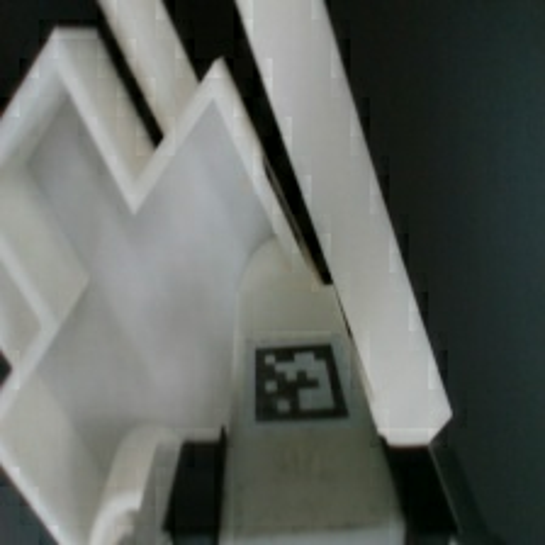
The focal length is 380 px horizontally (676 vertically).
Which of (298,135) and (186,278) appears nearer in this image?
(298,135)

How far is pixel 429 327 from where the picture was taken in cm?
15.9

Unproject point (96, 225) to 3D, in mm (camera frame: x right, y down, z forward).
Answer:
(-65, -9, 140)

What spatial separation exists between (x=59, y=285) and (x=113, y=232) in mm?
21

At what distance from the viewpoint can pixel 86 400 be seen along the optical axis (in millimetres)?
151

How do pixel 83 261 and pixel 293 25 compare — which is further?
pixel 83 261

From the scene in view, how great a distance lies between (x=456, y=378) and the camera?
0.537 ft

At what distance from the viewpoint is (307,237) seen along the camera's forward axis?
0.146m

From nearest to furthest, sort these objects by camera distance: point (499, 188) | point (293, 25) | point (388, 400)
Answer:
point (293, 25)
point (388, 400)
point (499, 188)

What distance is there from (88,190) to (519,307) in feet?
0.562

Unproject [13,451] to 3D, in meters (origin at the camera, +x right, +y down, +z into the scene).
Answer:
(-0.089, 0.035, 0.130)

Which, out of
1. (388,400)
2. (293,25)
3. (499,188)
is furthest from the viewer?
(499,188)

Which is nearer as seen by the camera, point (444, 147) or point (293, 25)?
point (293, 25)

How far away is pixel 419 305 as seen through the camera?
157mm

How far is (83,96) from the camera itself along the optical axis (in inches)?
4.29

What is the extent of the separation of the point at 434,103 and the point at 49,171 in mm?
139

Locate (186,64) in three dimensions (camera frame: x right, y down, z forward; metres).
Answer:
(-0.030, -0.038, 0.126)

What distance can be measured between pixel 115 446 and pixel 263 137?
3.61 inches

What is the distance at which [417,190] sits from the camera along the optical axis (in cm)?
14.8

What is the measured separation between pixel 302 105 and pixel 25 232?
0.300ft

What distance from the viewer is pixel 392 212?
0.489ft

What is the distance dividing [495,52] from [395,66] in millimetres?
37

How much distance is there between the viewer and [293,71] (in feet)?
0.360
